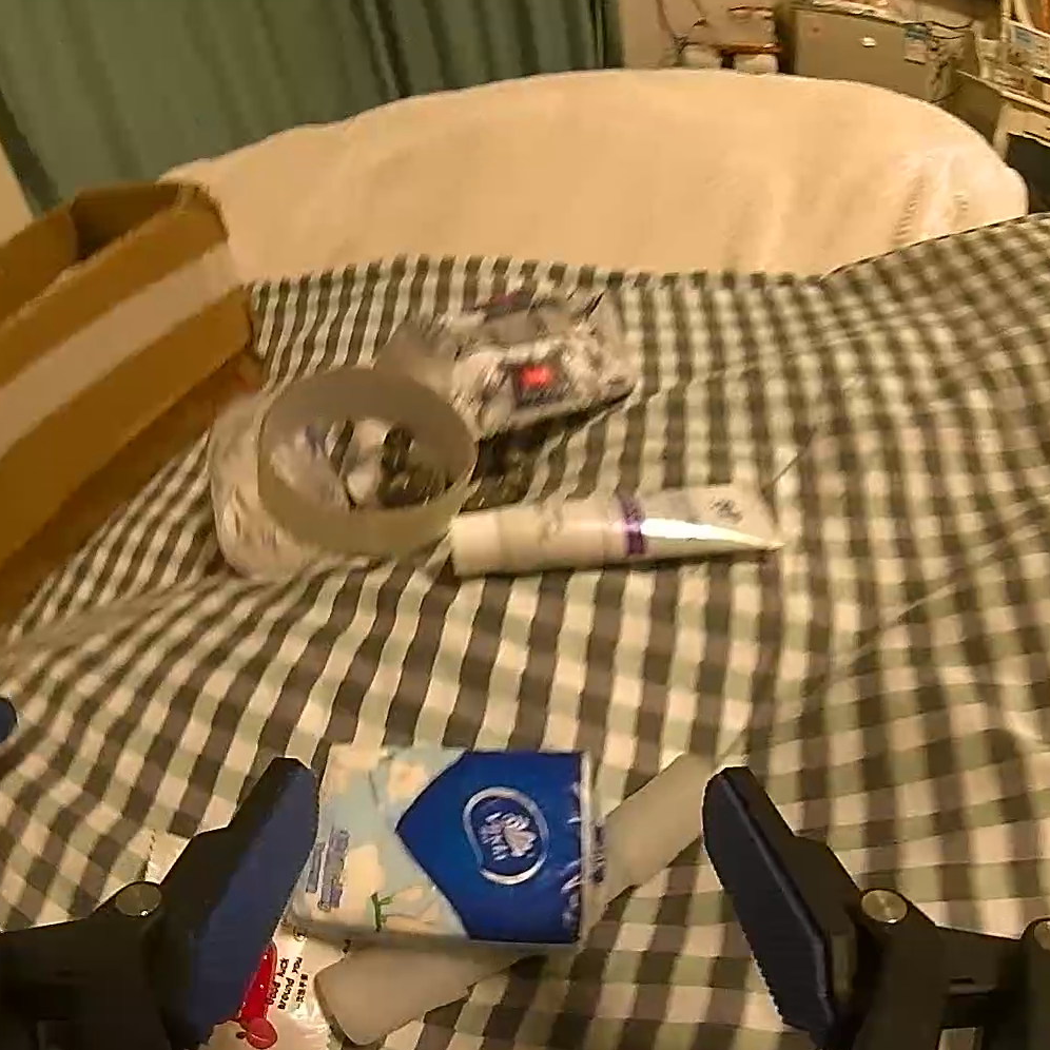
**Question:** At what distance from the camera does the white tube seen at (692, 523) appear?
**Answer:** about 0.215 m

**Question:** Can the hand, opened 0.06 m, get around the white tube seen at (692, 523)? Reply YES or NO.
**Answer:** YES

